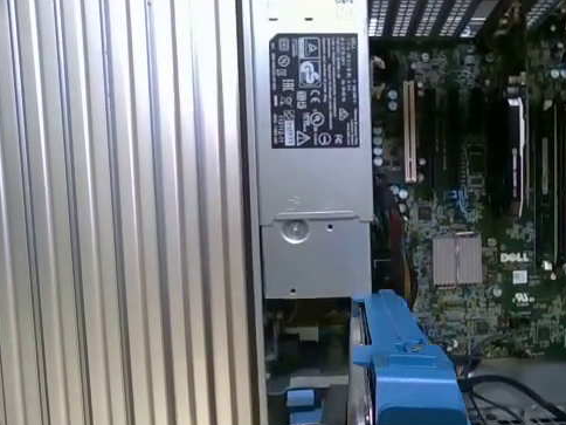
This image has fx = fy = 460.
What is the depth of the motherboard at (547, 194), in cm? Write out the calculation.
True size ~ 29.2 cm
Edge pixels: (547, 27), (547, 355)
Apparent size = 355 - 27 = 328 px
Distance = focal length * true size / apparent size = 460 * 29.2 / 328 = 41.0 cm
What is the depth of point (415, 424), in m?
0.10
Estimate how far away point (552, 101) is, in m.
0.39
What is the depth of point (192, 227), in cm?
42.6
